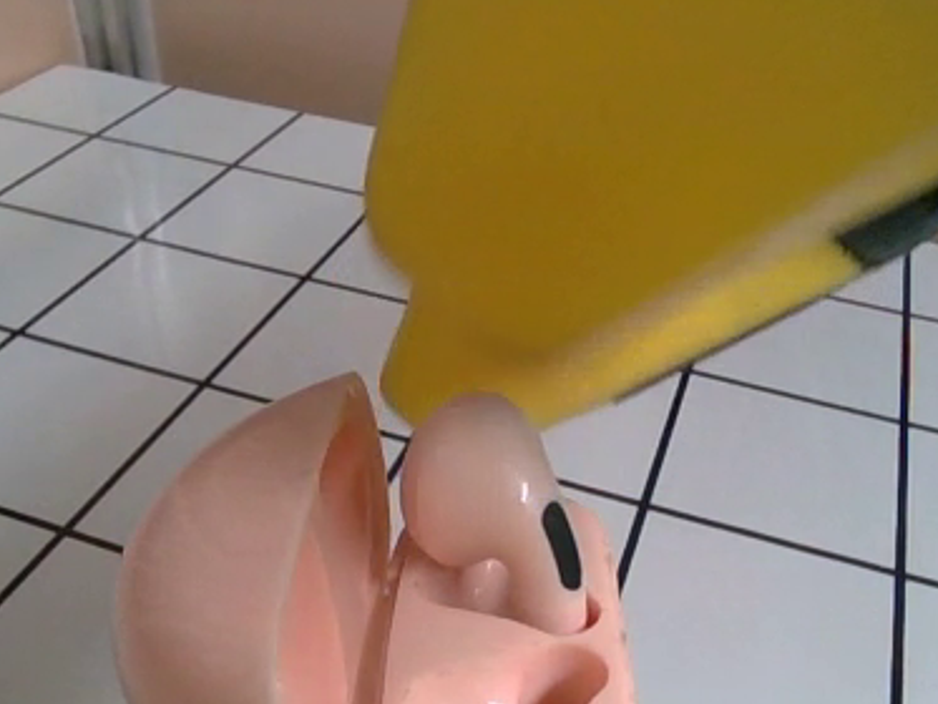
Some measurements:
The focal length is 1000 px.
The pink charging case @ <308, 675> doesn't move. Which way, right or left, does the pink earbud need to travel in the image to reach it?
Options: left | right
left
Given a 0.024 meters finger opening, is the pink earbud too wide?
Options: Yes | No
No
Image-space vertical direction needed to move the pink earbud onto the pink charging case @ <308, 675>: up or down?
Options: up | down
down
